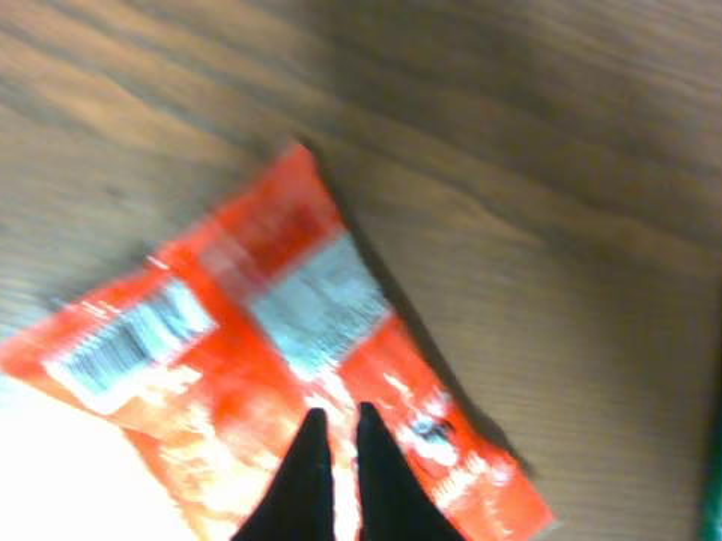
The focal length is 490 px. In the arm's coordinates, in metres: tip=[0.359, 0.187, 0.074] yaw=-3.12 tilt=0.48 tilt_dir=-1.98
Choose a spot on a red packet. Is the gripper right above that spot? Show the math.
Red packet: at (250, 332)
Going straight down, the gripper lands at: (293, 386)
Error right in the image ~ -0.013 m
Error up in the image ~ 0.016 m
Image right, in the arm's axes = (cos(yaw), sin(yaw)) = (cos(-3.12), sin(-3.12)) = (-1.000, -0.022)
Image up, in the arm's axes = (-sin(yaw), cos(yaw)) = (0.022, -1.000)
Move = error right * image right + error up * image up = -0.013 * (-1.000, -0.022) + 0.016 * (0.022, -1.000) = (0.013, -0.016) m
New position = tip + move = (0.359, 0.187) + (0.013, -0.016) = (0.372, 0.171) m
Distance to move = sqrt(0.013**2 + (-0.016)**2) = 0.021 m
Lined up (within 0.02 m)? 0.021 >= 0.02, so no
